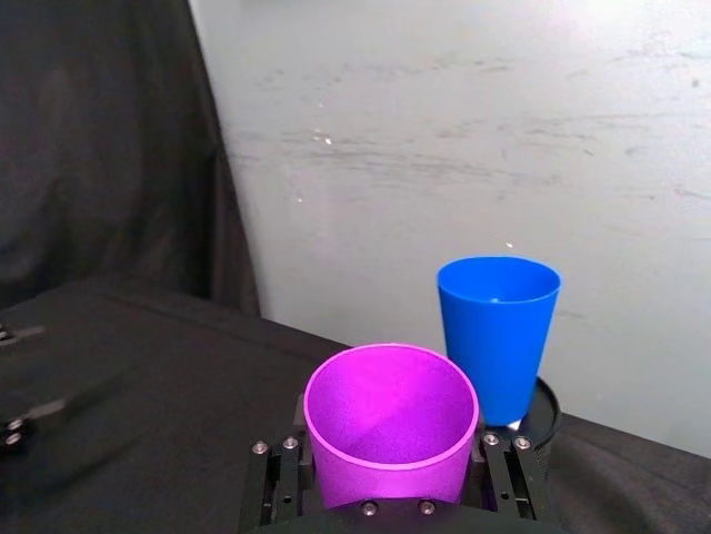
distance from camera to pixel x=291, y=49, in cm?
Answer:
72.3
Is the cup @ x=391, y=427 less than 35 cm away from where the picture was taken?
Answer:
yep
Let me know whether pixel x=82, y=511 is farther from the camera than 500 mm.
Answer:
nope
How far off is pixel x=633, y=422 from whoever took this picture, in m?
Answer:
0.614
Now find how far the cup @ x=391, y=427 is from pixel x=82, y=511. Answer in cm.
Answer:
29.5
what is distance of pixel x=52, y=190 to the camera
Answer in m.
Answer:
0.674
